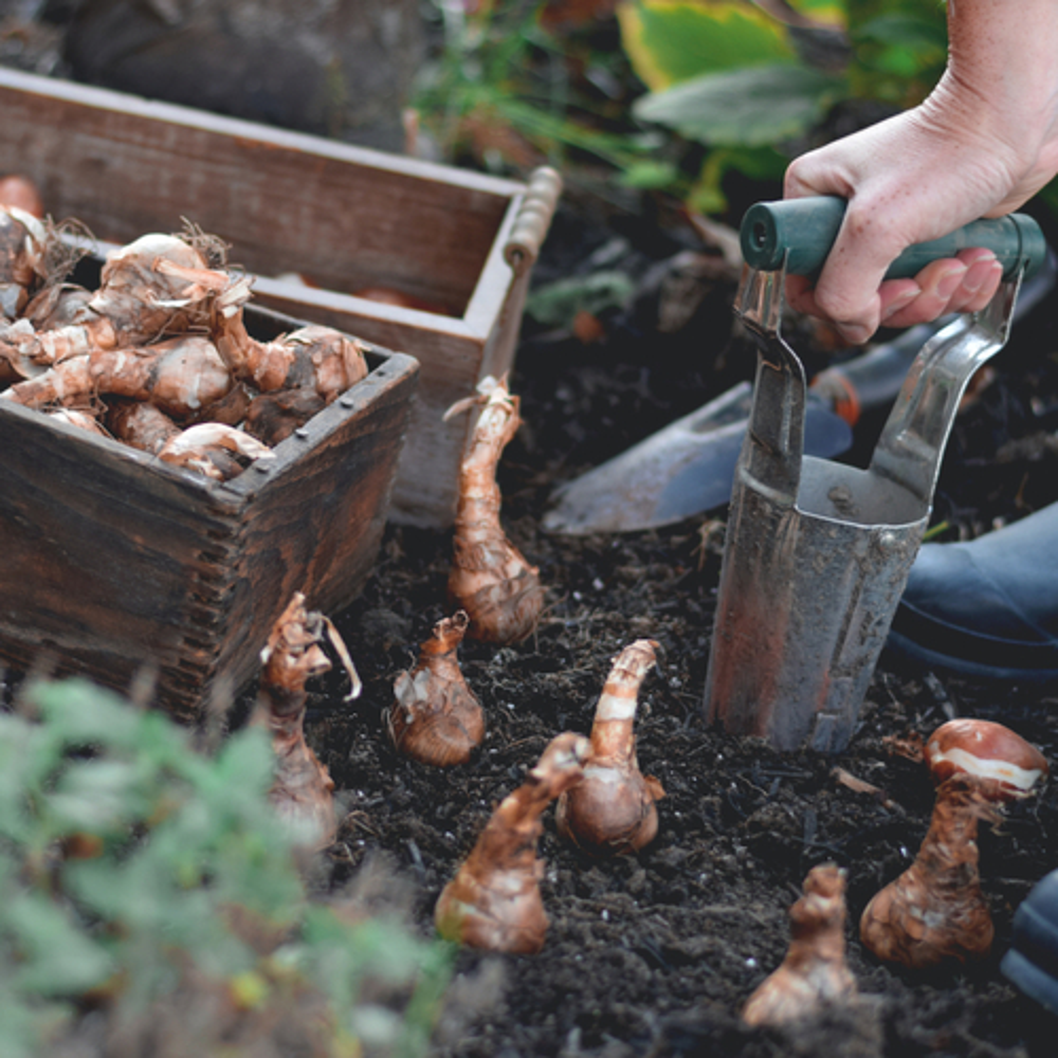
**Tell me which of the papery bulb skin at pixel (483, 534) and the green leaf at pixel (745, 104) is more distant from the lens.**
the green leaf

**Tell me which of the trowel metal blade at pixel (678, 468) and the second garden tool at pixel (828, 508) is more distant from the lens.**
the trowel metal blade

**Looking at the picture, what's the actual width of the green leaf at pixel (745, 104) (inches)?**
approximately 2.1 in

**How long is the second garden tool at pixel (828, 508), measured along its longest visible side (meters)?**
approximately 0.199 m

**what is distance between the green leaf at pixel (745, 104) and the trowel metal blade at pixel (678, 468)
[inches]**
approximately 16.7 in

